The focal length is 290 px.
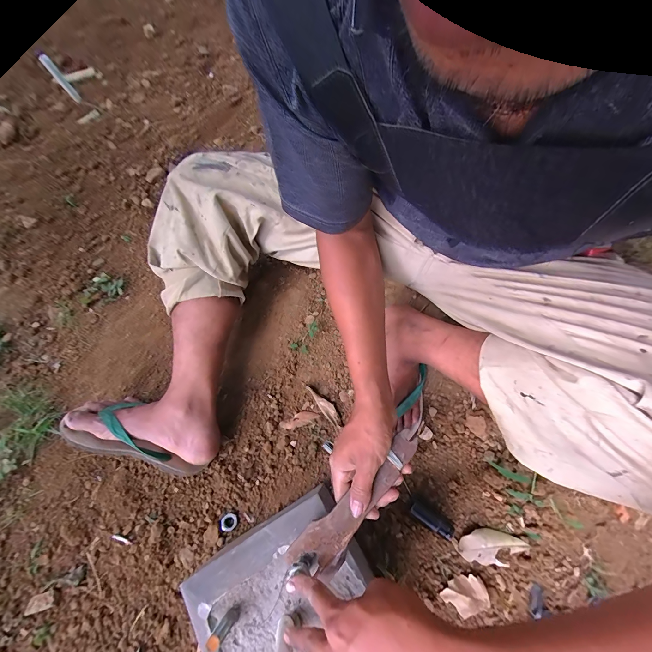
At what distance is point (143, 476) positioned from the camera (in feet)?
1.703

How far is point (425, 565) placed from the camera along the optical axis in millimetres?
464

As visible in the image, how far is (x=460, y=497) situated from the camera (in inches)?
19.59

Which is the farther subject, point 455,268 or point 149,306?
point 149,306

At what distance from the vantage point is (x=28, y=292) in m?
0.641

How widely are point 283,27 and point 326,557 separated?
1.572ft

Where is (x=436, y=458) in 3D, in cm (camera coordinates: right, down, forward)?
(19.3, 23.2, 51.6)

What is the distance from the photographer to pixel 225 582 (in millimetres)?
366

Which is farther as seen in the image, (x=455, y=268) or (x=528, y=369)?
(x=455, y=268)

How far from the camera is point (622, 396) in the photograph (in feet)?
0.790

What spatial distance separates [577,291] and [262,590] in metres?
0.503

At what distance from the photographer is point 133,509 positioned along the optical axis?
0.495 metres

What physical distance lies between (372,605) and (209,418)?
0.347m

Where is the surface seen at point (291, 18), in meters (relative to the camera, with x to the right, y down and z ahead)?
(-0.020, -0.183, 0.175)

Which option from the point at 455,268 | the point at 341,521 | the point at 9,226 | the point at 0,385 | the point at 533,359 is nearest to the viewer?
the point at 533,359

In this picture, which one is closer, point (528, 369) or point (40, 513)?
point (528, 369)

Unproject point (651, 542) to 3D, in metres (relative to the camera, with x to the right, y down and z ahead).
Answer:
(0.542, 0.361, 0.491)

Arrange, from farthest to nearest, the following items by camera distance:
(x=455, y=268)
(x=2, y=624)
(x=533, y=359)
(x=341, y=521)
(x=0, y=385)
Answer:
(x=0, y=385) → (x=2, y=624) → (x=455, y=268) → (x=341, y=521) → (x=533, y=359)

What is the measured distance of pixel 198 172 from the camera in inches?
17.98

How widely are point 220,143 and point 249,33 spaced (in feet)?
2.201

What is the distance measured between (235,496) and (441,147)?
0.553 m

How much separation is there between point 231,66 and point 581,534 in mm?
1355

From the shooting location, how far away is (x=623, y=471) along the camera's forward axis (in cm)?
25.5
